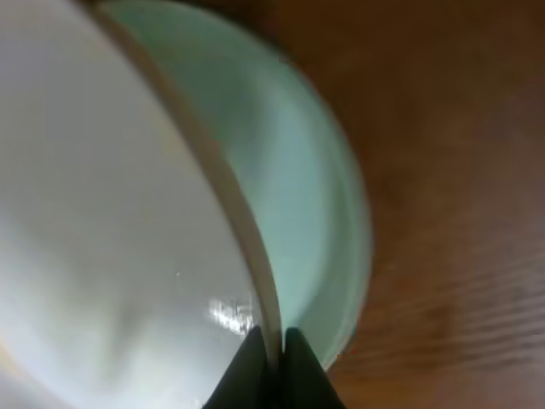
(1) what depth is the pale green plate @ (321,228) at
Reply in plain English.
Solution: Roughly 162mm.
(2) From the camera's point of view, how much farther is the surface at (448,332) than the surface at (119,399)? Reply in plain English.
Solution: Around 50mm deeper.
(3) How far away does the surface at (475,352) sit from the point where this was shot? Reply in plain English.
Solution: The surface at (475,352) sits about 166mm away.
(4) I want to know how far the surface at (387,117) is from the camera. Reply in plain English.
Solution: 156mm from the camera.
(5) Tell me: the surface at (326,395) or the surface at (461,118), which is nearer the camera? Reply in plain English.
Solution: Closer: the surface at (326,395)
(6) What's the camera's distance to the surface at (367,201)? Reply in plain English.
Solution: Looks like 165mm.
